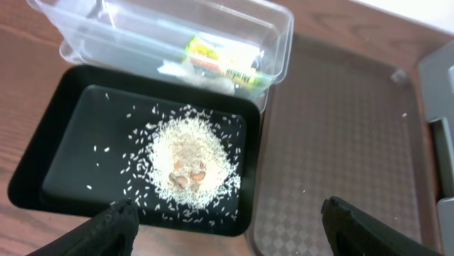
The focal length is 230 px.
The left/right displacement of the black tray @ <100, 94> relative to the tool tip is 18.8 centimetres to the left.
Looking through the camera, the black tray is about 33.6 centimetres away.
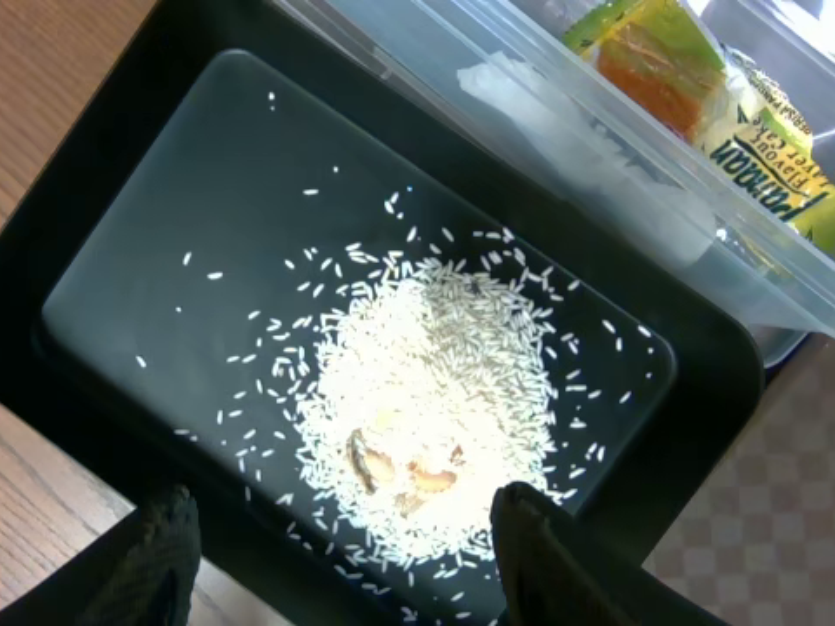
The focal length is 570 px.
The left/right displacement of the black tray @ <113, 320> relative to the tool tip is 10.2 centimetres to the left.
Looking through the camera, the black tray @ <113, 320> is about 25.6 centimetres away.
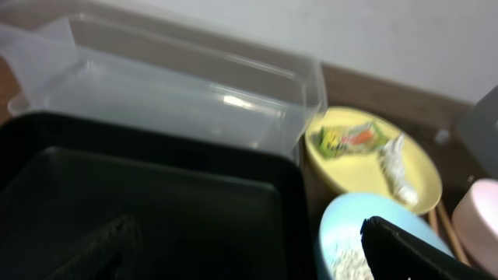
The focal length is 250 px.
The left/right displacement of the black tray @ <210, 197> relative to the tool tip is 4.0 centimetres to the left.
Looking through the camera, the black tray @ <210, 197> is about 25.1 centimetres away.
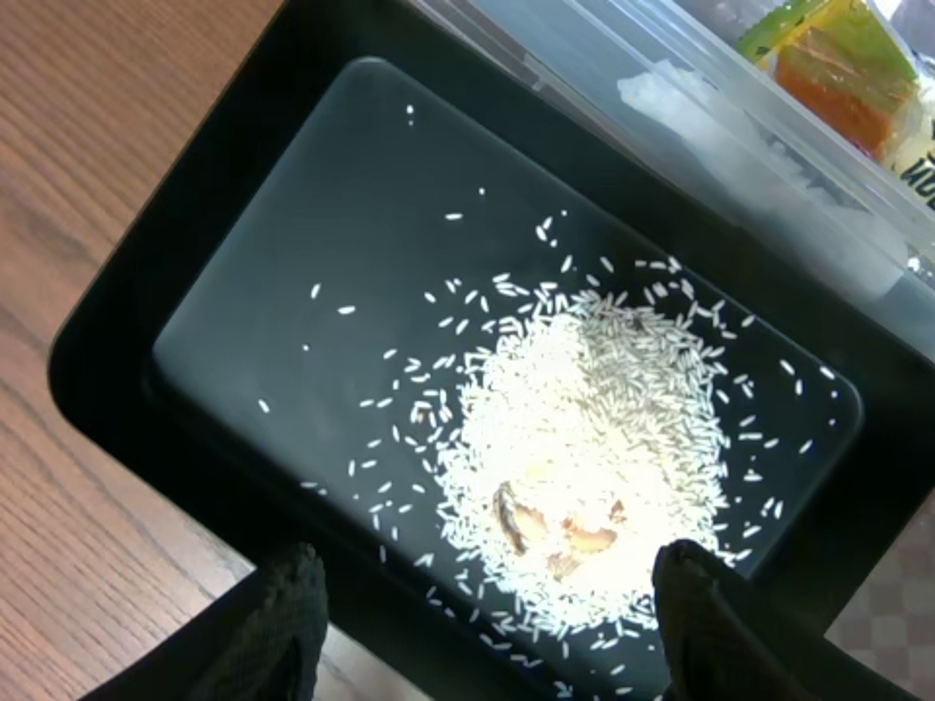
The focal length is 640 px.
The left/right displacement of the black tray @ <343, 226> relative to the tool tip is 5.6 centimetres to the left.
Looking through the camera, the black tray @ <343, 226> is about 25.4 centimetres away.
